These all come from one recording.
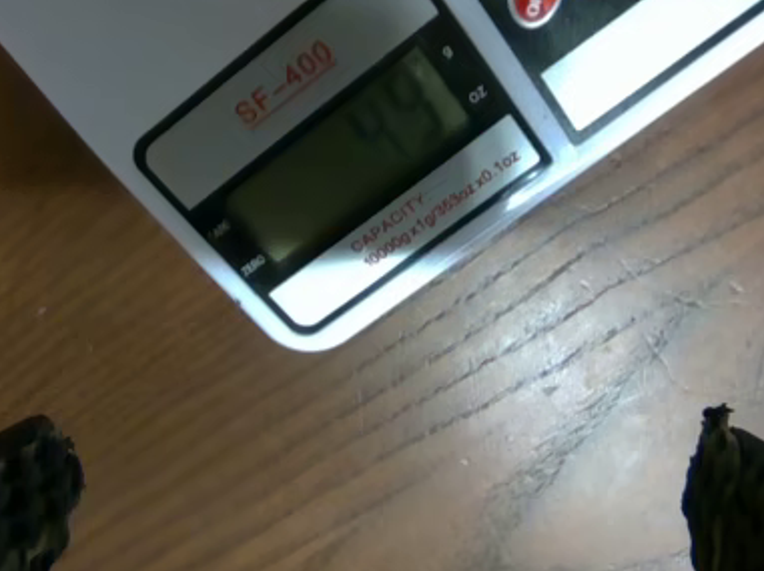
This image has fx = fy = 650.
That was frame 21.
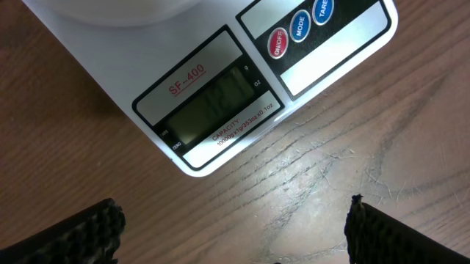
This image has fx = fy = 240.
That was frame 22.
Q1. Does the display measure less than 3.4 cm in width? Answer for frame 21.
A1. yes

